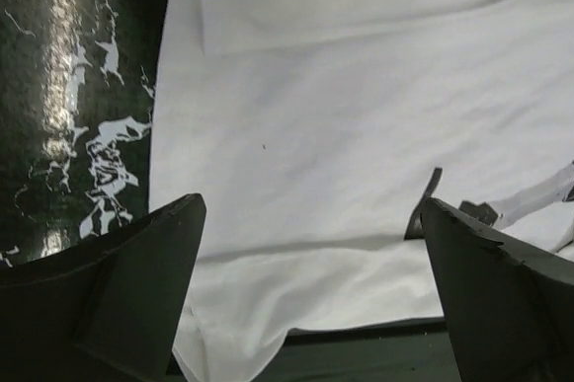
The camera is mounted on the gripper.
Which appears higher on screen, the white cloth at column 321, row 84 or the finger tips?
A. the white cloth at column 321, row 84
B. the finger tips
A.
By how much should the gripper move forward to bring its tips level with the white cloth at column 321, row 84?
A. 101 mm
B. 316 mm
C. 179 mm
A.
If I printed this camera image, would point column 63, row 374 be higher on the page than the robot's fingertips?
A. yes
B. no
B.
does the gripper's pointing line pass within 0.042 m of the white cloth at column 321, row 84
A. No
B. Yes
B.
